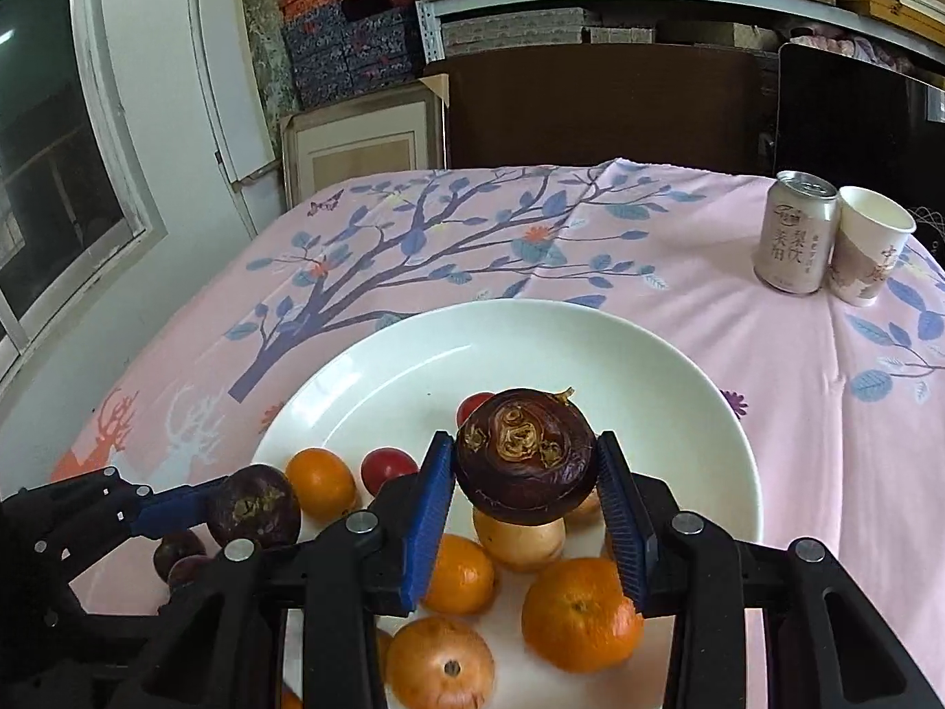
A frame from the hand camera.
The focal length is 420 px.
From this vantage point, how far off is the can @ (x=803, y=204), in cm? about 25.5 centimeters
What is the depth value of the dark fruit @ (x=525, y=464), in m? about 0.106 meters
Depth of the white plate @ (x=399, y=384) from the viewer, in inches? about 10.1 inches
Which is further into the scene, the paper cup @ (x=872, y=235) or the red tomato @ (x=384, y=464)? the paper cup
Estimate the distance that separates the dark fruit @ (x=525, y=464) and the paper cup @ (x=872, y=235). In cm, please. about 31.0 centimeters
